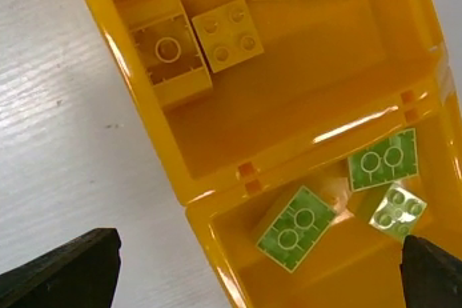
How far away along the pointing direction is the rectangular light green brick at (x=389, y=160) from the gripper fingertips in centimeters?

approximately 14.0 centimetres

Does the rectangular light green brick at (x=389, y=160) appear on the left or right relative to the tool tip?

right

